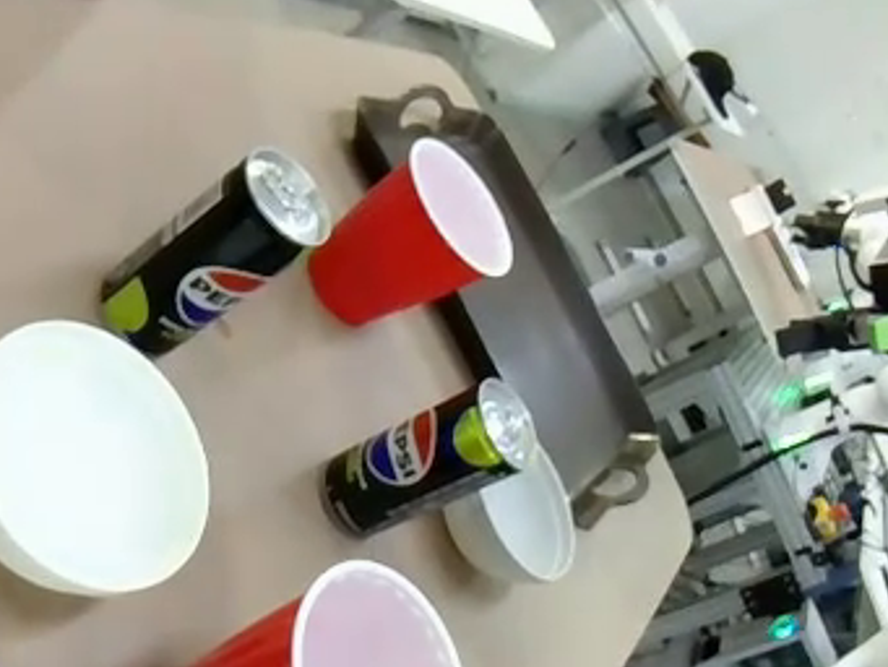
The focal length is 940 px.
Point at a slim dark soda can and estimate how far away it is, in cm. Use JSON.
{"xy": [259, 217], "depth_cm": 38.9}
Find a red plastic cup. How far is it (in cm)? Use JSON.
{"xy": [352, 650], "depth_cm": 38.8}
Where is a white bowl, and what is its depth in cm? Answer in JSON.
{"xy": [82, 478], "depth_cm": 34.6}
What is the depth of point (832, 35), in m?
3.693
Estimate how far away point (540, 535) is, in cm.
63.5
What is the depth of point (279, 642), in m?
0.335
